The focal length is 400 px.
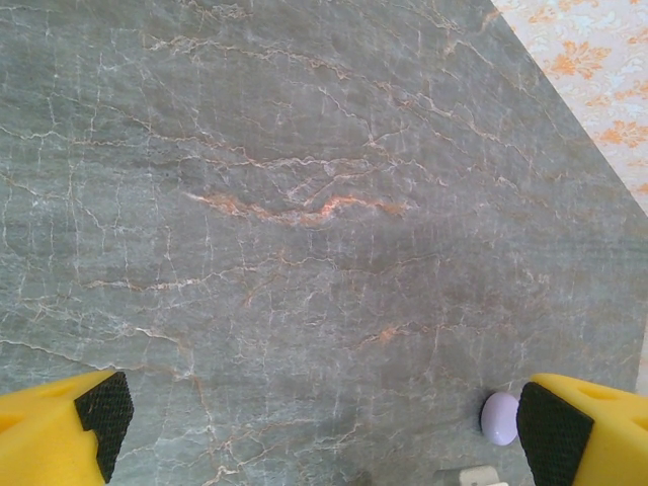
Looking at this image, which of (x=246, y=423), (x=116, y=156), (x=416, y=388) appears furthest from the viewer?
(x=416, y=388)

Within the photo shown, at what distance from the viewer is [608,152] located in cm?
53.9

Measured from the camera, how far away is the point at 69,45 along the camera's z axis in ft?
0.637

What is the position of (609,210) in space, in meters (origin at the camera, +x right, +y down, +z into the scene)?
(0.411, -0.048, 0.560)

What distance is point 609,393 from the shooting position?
3.04 inches

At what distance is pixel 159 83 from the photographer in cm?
21.8

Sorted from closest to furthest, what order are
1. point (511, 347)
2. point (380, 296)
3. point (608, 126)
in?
point (380, 296) → point (511, 347) → point (608, 126)

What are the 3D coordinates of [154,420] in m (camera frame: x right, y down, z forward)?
(-0.091, 0.098, 0.219)

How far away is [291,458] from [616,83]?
19.78 inches

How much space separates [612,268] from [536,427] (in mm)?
611

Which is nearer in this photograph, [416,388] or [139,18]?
[139,18]

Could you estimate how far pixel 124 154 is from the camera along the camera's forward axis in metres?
0.209

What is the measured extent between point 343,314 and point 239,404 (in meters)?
0.095

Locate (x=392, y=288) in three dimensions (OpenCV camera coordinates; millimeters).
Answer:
(59, 35, 320)

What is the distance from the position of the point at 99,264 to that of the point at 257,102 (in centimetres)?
13.3

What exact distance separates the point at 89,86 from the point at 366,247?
0.201 meters

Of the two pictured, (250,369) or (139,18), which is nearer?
(139,18)

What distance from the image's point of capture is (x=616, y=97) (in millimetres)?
453

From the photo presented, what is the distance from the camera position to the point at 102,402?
0.079 meters

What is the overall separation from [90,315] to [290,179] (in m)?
0.141

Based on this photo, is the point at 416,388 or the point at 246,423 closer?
the point at 246,423

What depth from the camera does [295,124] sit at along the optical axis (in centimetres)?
26.7

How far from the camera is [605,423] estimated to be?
0.066 metres
